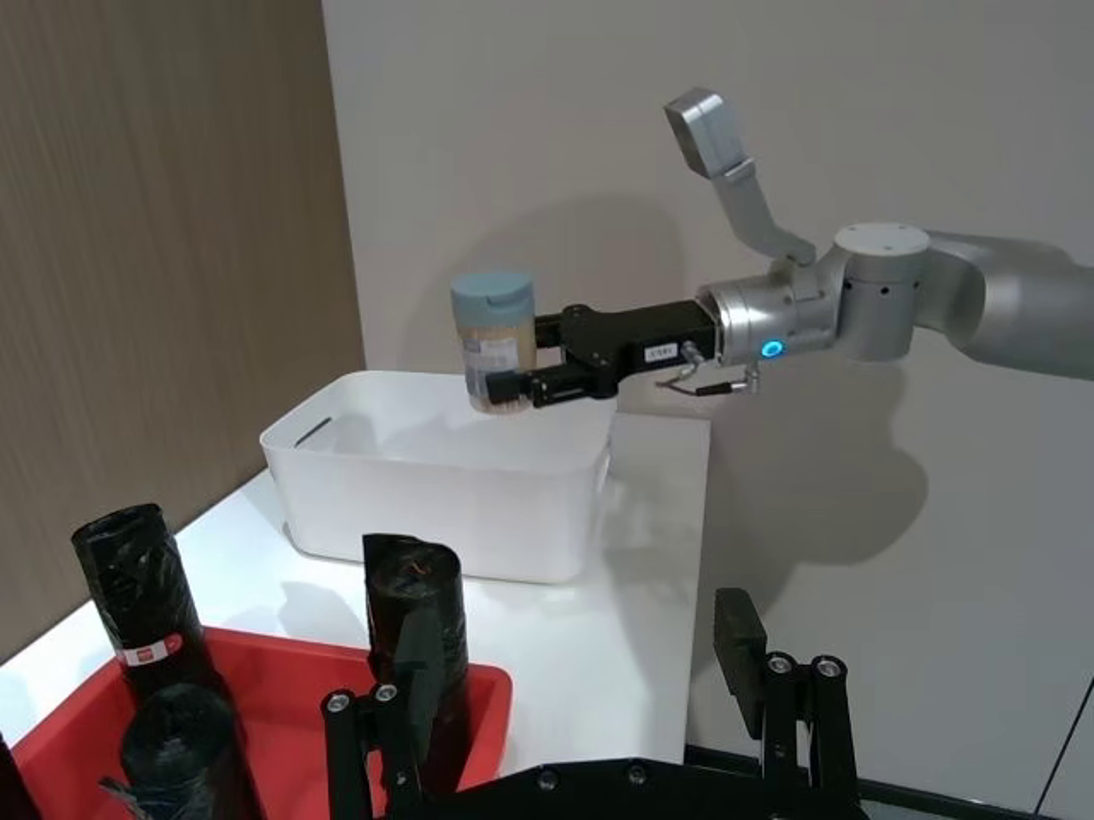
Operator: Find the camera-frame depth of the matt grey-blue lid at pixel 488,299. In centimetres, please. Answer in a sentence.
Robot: From where the picture was taken, the matt grey-blue lid at pixel 488,299 is about 38.4 centimetres away.
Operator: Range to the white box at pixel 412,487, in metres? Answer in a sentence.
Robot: The white box at pixel 412,487 lies at roughly 0.547 metres from the camera.
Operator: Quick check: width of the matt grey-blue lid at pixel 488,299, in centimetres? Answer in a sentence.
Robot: The true width of the matt grey-blue lid at pixel 488,299 is 4.7 centimetres.
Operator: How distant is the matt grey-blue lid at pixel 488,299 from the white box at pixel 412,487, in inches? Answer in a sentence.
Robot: The Euclidean distance from the white box at pixel 412,487 to the matt grey-blue lid at pixel 488,299 measures 8.7 inches.
